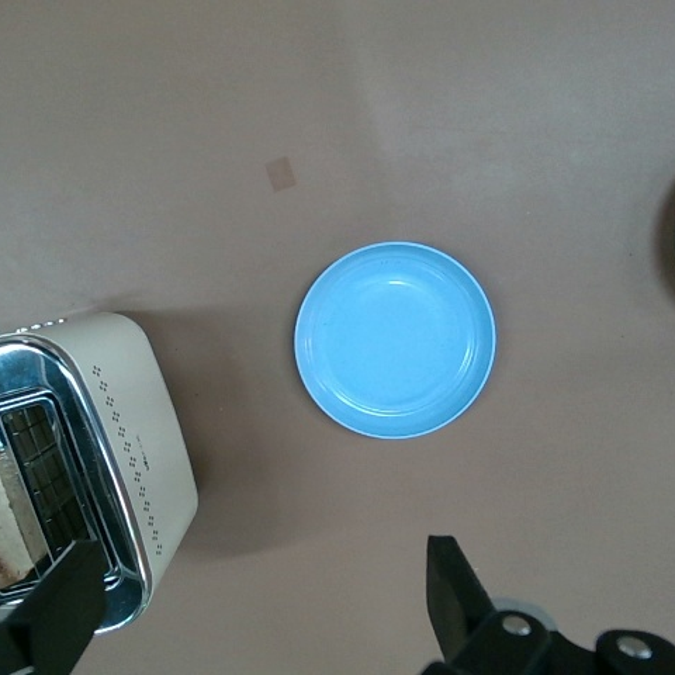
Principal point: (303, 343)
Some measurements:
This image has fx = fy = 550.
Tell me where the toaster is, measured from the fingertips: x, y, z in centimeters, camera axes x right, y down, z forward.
(-16.4, -2.3, 23.5)

